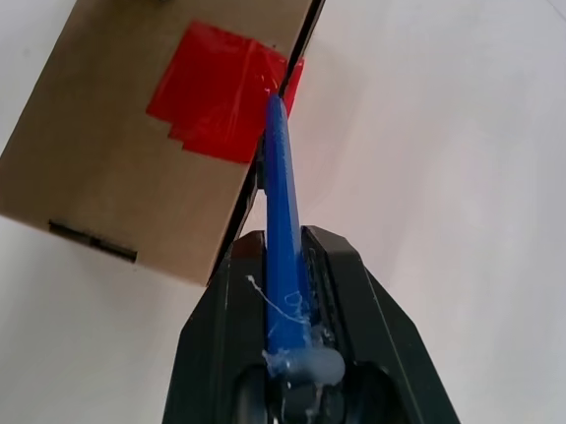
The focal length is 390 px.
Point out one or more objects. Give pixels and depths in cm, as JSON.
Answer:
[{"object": "red tape", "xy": [219, 91], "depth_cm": 13.4}, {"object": "blue cutter", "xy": [282, 228], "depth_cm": 8.0}]

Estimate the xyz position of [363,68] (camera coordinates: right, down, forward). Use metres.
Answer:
(0.045, -0.081, 0.221)

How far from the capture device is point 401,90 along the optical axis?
0.724ft

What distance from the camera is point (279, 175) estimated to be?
3.79 inches

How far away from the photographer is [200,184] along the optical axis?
12.7 cm

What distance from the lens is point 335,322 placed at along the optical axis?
64mm

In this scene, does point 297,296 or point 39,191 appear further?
point 39,191

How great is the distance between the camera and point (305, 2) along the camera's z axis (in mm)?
143

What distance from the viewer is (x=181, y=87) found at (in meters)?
0.13

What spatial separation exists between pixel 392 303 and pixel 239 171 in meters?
0.07

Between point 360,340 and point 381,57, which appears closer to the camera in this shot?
point 360,340

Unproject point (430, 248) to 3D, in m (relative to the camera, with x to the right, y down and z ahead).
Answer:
(0.077, 0.019, 0.207)

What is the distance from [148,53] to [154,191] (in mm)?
50

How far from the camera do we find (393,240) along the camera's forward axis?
0.677 feet

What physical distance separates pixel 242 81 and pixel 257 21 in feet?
0.08

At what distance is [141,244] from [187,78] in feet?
0.20

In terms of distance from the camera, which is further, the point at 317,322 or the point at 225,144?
the point at 225,144

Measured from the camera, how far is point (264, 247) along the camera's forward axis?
79mm
